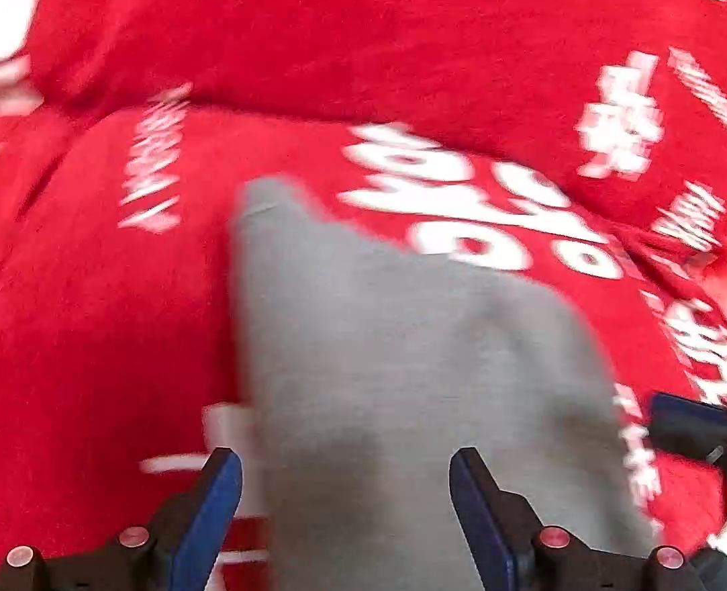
The spot at pixel (339, 250) appears at a camera distance of 24.6 centimetres.
Of the spot at pixel (674, 279) and the spot at pixel (195, 471), the more distant from the viewpoint is the spot at pixel (674, 279).
The spot at pixel (506, 510) has a depth from the camera of 8.0 centimetres.
The vector from the spot at pixel (674, 279) to the spot at pixel (664, 162) has a length of 19.7 centimetres.
The camera is separated from the spot at pixel (421, 334) by 21.8 centimetres.
Measured from the camera, the spot at pixel (664, 162) is 52.1 centimetres away.
Measured from the camera, the spot at pixel (281, 4) is 31.8 centimetres away.
